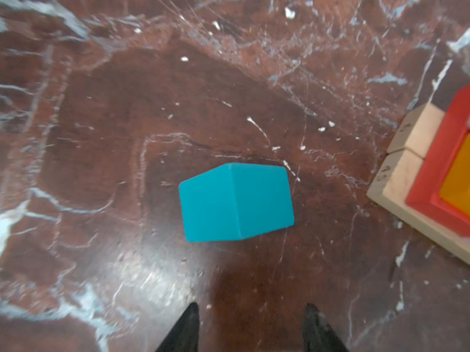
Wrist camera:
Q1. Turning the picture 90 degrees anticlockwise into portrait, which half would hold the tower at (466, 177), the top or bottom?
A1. top

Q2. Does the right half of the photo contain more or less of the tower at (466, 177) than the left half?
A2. more

